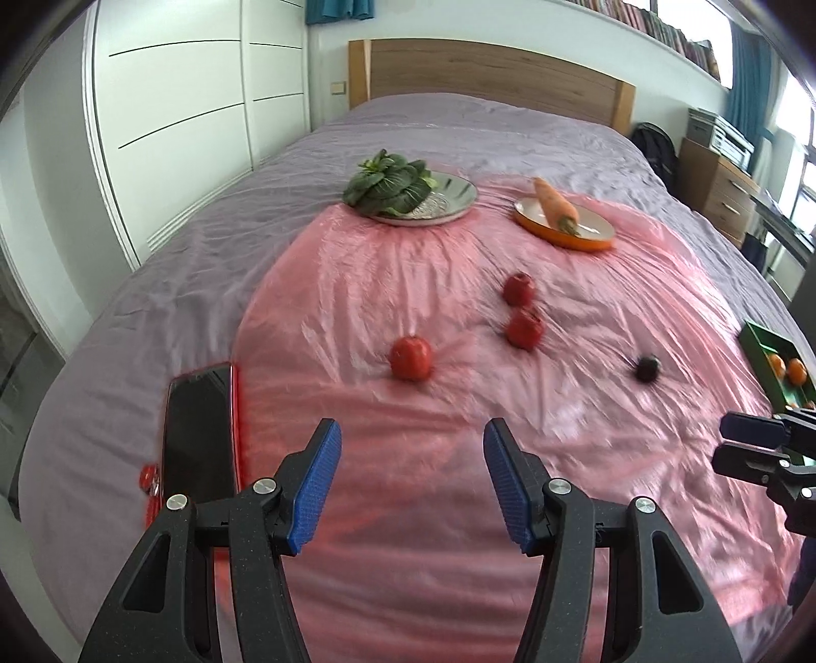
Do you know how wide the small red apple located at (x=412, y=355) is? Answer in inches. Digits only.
1.2
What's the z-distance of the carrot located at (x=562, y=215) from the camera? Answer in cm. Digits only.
37.6
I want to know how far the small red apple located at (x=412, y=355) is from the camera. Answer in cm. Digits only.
21.5
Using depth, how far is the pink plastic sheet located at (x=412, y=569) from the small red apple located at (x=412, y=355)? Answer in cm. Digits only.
13.8
